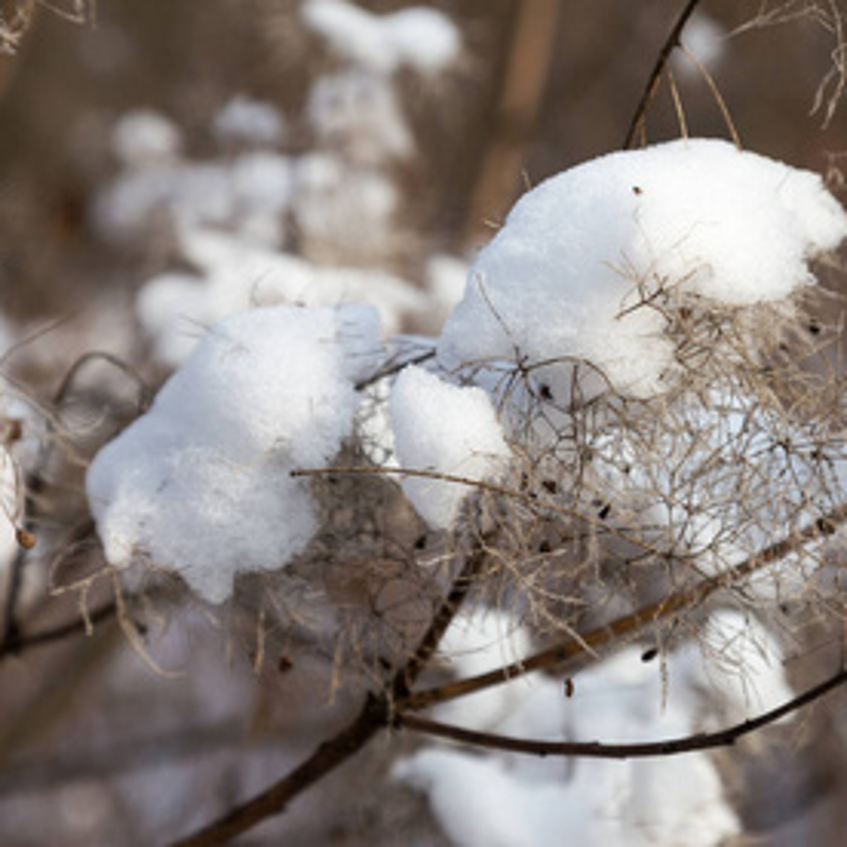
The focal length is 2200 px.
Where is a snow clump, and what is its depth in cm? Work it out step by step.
Position in the image: (636, 259)
Opposite edges: (443, 339), (823, 188)
Size in the image = √((823 - 443)² + (339 - 188)²) = 409 px
True size ≈ 7.1 cm
Depth = focal length · true size / size in the image = 2200 · 7.1 / 409 = 38.2 cm
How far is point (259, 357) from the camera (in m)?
0.422
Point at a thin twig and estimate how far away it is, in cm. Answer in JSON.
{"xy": [833, 514], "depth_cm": 40.2}
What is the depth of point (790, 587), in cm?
40.7
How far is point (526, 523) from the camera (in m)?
0.399
